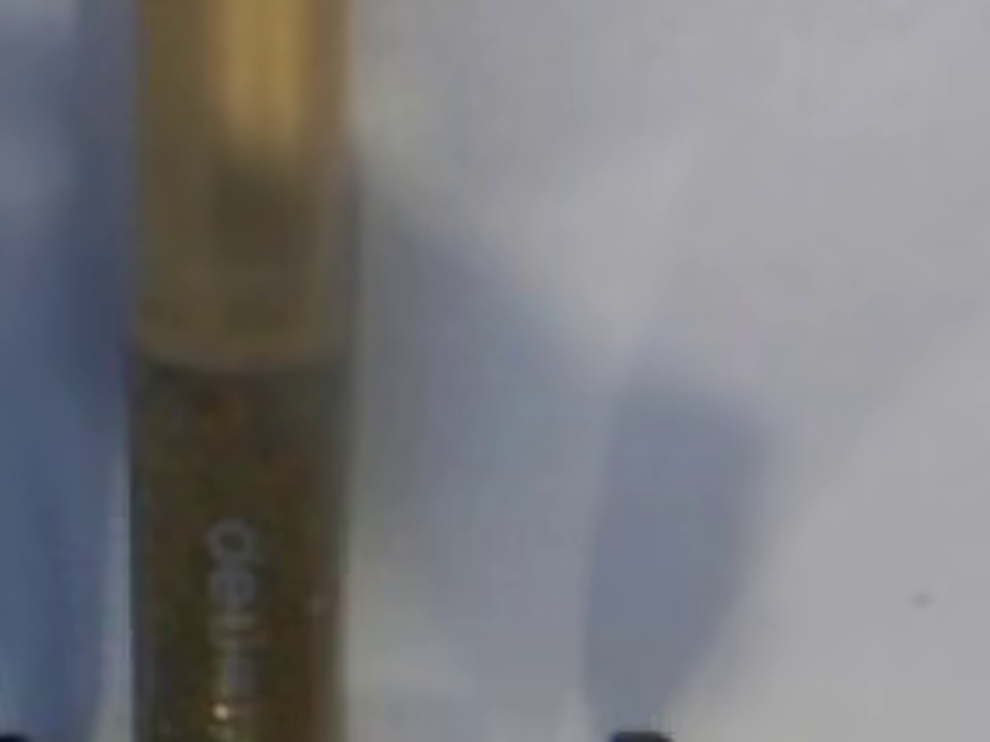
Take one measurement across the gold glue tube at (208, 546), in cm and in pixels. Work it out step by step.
Real size ≈ 1.3 cm
Edges: (134, 546), (337, 546)
Apparent size = 337 - 134 = 203 px
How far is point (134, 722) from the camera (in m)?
0.115
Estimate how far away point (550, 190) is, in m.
0.111
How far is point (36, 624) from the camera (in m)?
0.122
